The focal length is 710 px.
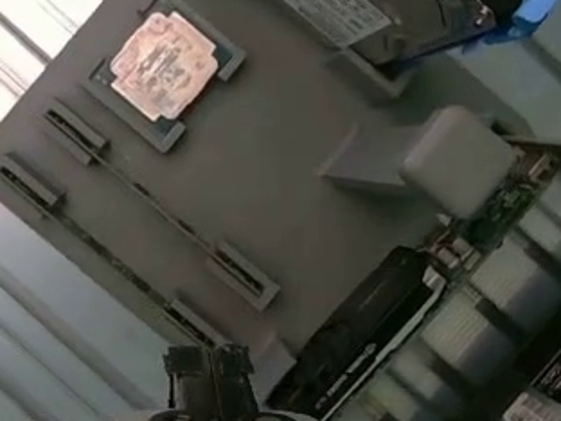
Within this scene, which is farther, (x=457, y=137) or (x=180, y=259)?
(x=180, y=259)

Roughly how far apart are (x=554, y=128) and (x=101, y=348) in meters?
0.266

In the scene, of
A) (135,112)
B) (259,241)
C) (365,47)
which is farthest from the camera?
(259,241)

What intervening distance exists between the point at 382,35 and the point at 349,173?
0.221 ft

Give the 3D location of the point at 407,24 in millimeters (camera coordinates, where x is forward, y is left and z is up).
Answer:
(267, -46, 69)

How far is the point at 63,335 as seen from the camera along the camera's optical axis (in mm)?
364

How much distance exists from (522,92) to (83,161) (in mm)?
234

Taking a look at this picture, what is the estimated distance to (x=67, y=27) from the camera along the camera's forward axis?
35.4cm

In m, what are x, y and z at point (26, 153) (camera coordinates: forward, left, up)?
(0.347, 0.129, 0.028)

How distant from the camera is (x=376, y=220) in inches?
14.92

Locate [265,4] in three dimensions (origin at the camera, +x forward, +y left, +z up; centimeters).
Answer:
(36.0, 0.8, 10.6)

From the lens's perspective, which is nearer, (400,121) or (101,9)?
(101,9)

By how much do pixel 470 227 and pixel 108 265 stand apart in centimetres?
17.3

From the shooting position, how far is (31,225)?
0.352 m

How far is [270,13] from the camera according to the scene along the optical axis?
0.361 m

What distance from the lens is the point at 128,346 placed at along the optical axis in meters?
0.368

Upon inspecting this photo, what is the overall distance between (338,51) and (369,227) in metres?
0.094

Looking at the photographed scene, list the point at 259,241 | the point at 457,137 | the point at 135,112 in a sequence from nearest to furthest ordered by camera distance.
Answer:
the point at 457,137
the point at 135,112
the point at 259,241

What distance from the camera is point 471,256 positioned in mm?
310

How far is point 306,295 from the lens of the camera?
1.229 feet

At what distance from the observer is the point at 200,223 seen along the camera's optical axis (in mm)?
364

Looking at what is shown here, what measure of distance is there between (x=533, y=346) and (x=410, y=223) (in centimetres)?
8.6

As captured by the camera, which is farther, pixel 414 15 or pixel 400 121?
pixel 400 121
